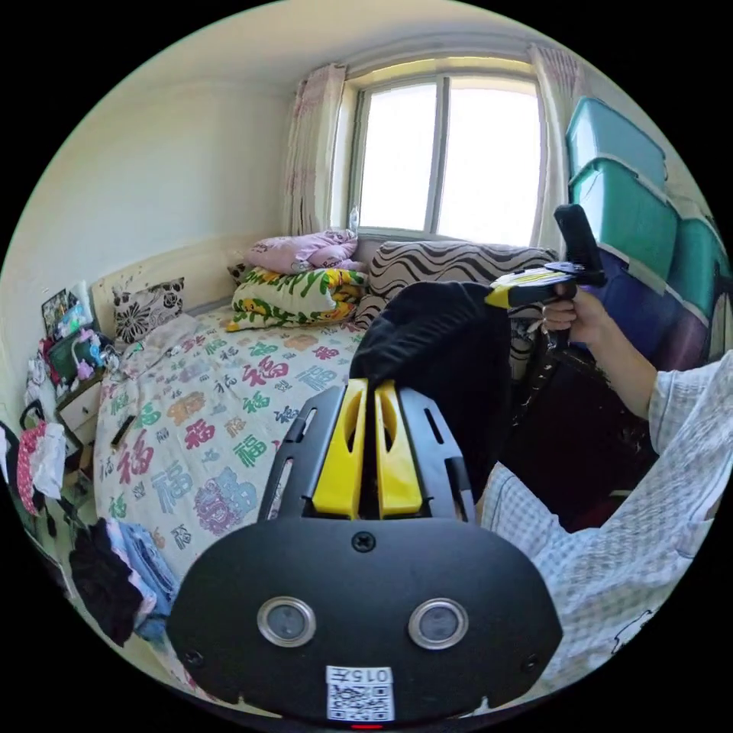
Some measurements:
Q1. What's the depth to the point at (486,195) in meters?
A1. 1.15 metres.

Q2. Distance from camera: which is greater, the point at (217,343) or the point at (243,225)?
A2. The point at (243,225).

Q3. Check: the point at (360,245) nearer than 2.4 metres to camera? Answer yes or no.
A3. Yes.

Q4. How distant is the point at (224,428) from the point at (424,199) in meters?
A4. 2.15 metres.

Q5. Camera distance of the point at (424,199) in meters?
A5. 1.46 metres.

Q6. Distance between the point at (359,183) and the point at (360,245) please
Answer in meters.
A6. 0.81 metres.

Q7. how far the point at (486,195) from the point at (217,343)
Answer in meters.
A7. 2.30 metres.

